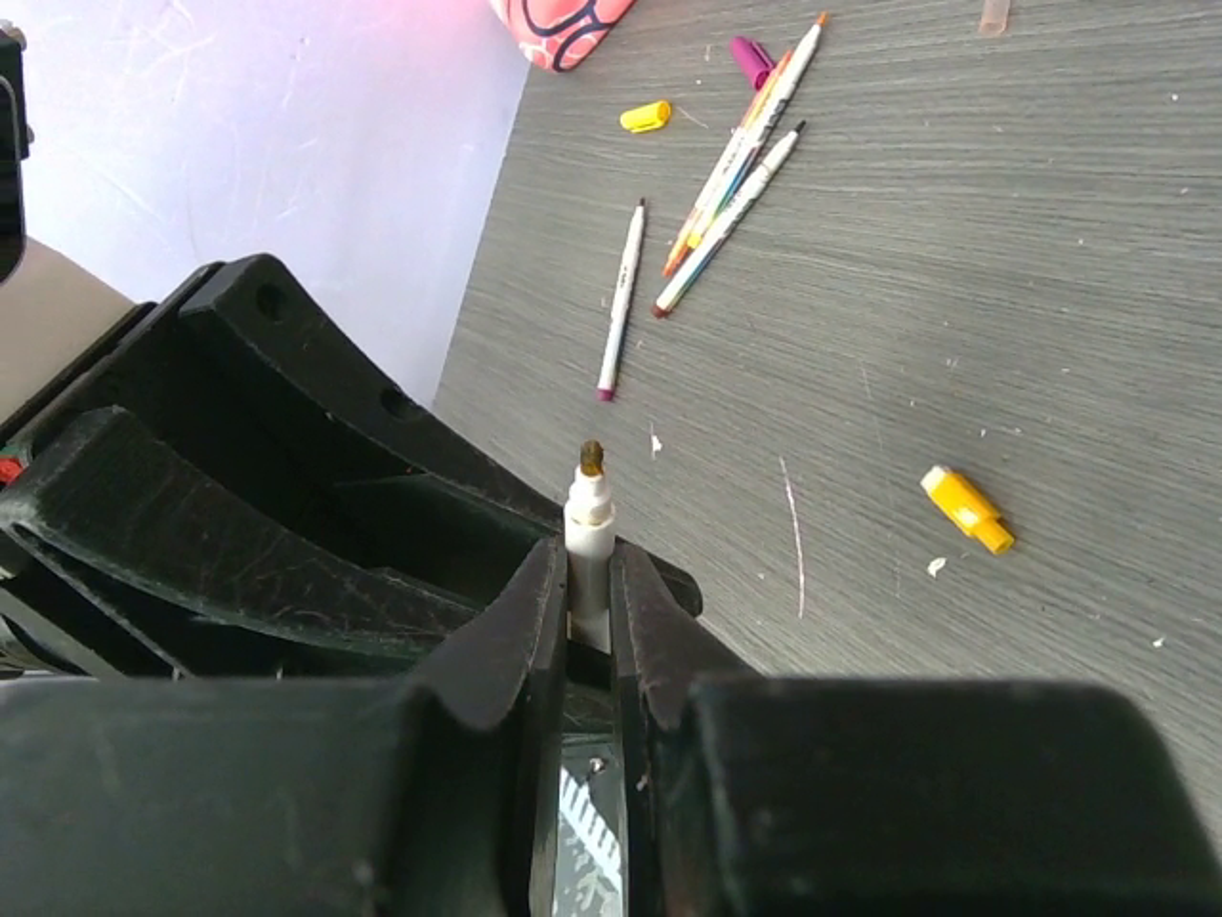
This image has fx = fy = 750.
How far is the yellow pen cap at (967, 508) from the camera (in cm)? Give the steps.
Real size ≈ 4.1 cm
Endpoints: (930, 471), (1007, 548)
Apparent size = √((1007 − 930)² + (548 − 471)²) = 109 px
Distance = focal length × real size / apparent size = 750 × 4.1 / 109 = 28.2 cm
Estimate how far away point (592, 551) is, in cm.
13.2
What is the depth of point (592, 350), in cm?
51.9
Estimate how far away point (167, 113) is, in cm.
57.4
